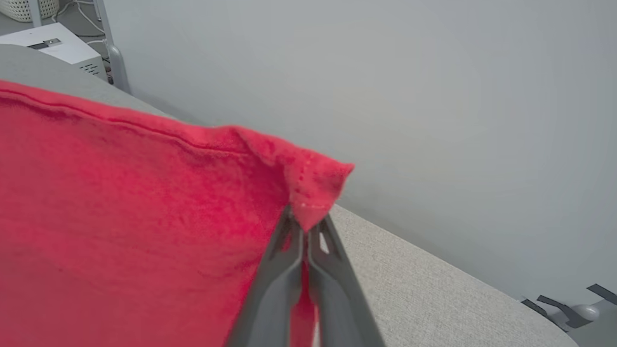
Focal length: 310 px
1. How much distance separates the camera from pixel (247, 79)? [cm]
From the viewpoint of this photo, pixel (247, 79) is 63.2 cm away.
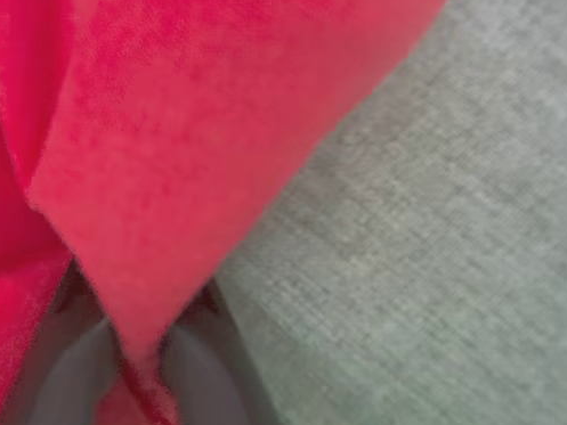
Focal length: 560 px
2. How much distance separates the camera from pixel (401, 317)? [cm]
From the viewpoint of this photo, pixel (401, 317) is 9.4 cm away.
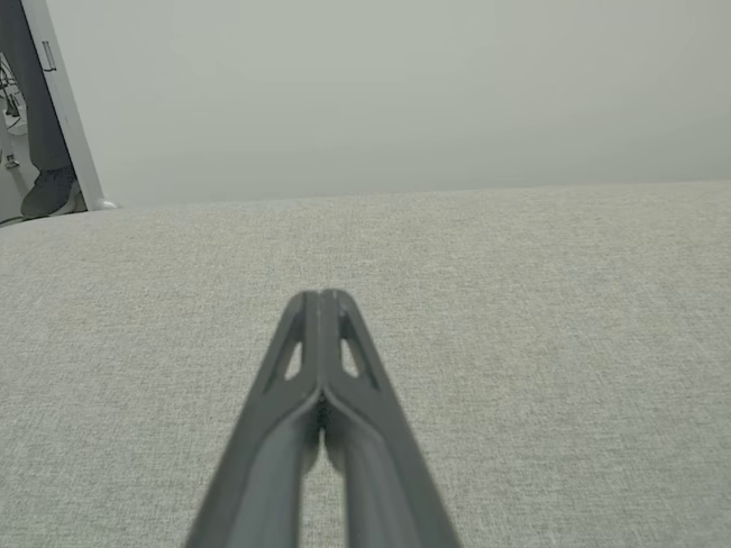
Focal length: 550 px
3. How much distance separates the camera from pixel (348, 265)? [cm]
From the viewpoint of this photo, pixel (348, 265) is 37.0 cm away.
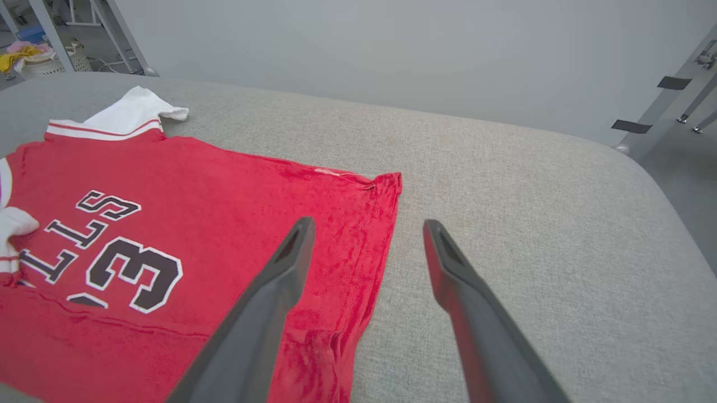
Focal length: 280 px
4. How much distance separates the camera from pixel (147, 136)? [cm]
From the viewpoint of this photo, pixel (147, 136) is 31.0 cm away.
